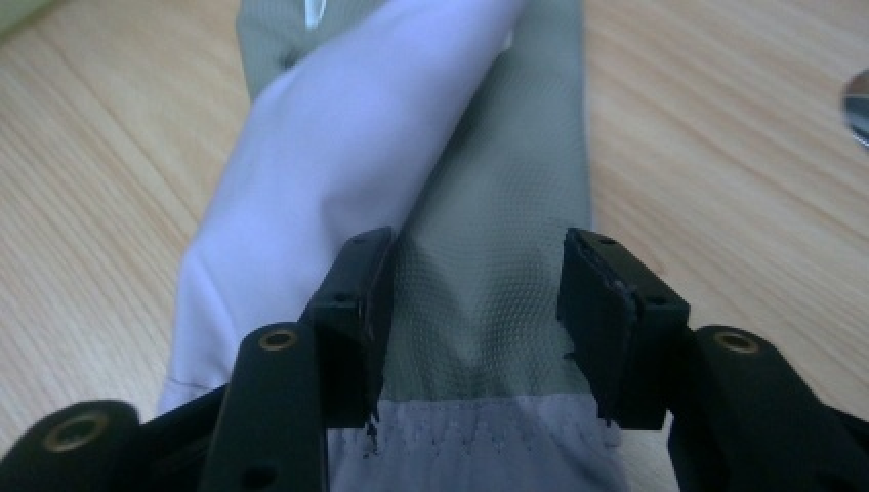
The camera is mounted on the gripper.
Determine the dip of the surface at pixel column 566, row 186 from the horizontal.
28°
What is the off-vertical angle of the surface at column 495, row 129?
85°
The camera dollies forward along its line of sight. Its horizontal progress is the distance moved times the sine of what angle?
22°
